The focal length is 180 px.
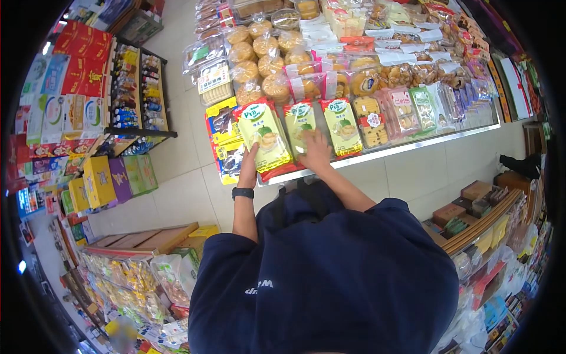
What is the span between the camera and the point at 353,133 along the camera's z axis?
61.3 cm

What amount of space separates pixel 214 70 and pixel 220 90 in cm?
11.3

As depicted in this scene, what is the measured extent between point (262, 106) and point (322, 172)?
0.263 meters

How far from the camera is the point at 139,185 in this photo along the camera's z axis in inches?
54.77

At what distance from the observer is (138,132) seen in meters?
1.080

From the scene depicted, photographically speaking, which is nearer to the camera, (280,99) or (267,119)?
(267,119)

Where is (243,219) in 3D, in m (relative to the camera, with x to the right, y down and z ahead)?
(-0.101, 0.103, 0.473)

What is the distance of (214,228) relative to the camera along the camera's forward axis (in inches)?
63.65

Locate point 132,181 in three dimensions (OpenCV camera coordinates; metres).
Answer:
(-1.421, 0.001, 1.293)

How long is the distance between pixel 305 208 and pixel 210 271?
27.7 centimetres

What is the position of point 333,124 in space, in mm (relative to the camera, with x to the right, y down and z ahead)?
(192, -205, 616)

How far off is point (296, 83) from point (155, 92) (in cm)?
159.9

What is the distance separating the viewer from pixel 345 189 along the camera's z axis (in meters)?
0.456

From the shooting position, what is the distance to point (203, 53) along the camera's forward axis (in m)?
0.641

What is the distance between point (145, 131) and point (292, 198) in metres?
1.428

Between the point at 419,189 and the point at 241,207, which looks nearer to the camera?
the point at 241,207

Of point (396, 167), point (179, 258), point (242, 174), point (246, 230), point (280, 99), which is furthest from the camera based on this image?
point (396, 167)

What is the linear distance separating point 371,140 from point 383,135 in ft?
0.185

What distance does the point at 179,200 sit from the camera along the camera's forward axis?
1.716 metres

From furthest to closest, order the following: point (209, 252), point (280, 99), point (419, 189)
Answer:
point (419, 189) > point (280, 99) > point (209, 252)

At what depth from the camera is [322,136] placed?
23.35 inches

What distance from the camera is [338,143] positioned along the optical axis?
62.2cm
